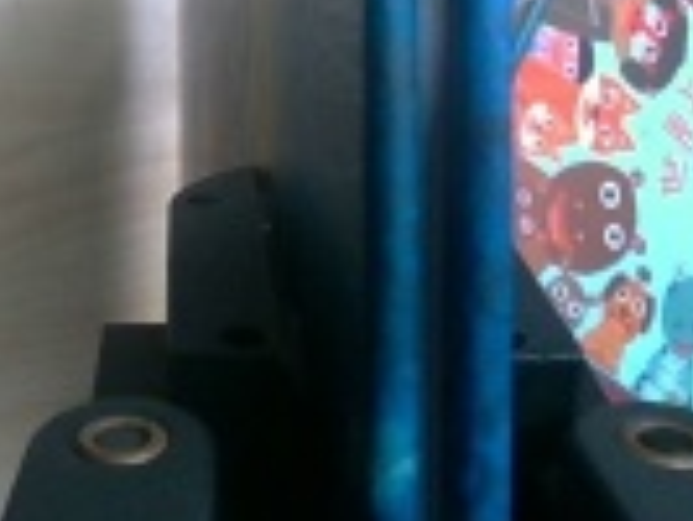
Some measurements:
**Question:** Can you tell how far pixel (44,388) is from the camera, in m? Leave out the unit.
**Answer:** 0.344

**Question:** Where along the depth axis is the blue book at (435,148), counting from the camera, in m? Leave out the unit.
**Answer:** 0.070

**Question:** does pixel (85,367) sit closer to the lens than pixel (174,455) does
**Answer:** No

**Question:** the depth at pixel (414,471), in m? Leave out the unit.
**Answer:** 0.071

